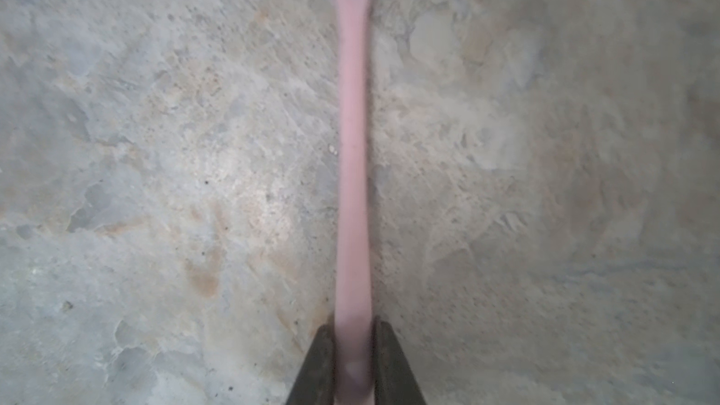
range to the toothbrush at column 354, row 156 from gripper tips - 53 mm.
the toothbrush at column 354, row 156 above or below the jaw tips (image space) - Above.
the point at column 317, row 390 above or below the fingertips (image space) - Below.
